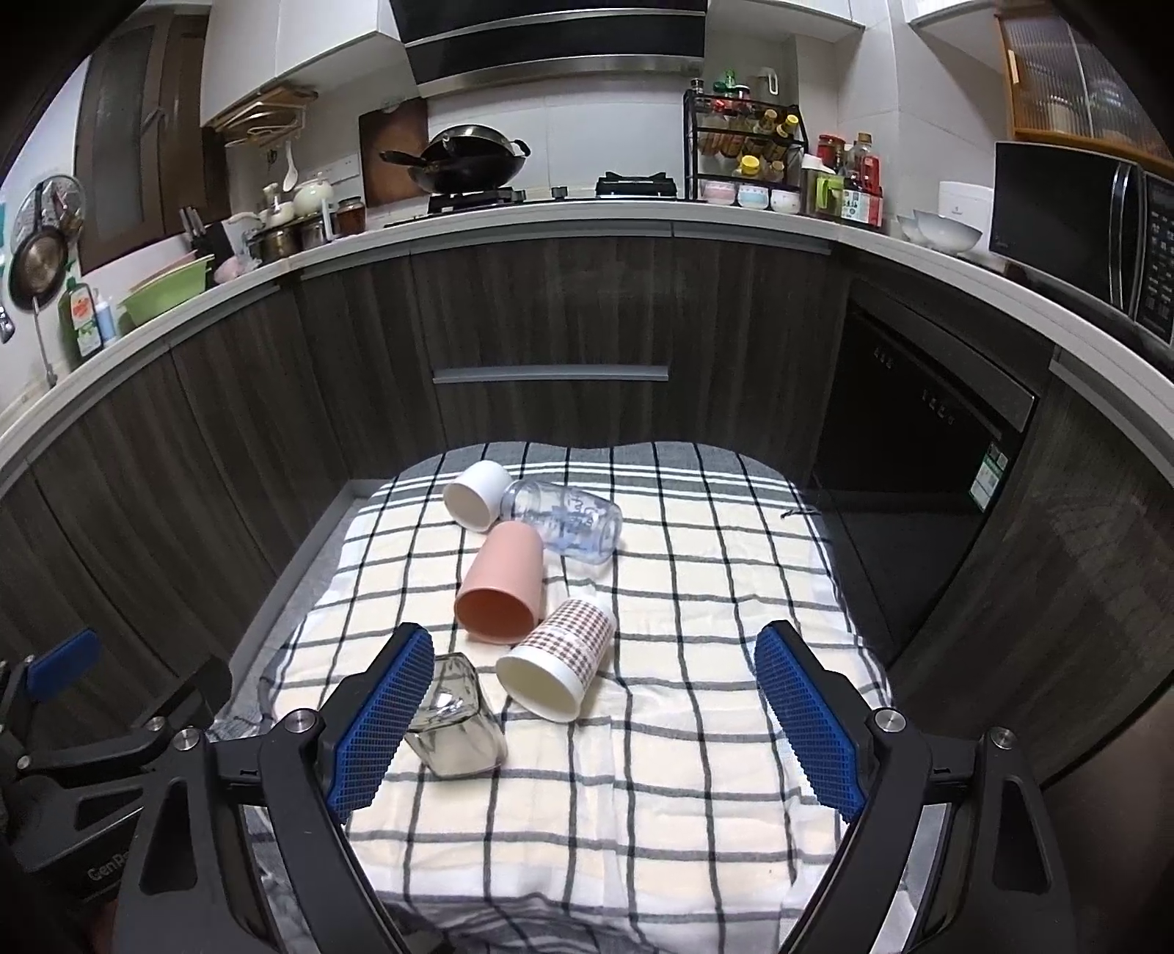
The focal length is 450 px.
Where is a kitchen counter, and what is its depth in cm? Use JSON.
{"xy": [588, 213], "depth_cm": 80.4}
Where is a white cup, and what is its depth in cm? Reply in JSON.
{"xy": [478, 496], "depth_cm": 49.4}
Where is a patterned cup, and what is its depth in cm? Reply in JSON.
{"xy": [558, 665], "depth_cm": 31.2}
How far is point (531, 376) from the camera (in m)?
1.084
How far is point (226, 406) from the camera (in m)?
0.769
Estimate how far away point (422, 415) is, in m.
1.178
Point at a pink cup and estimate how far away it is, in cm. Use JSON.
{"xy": [503, 584], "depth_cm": 36.9}
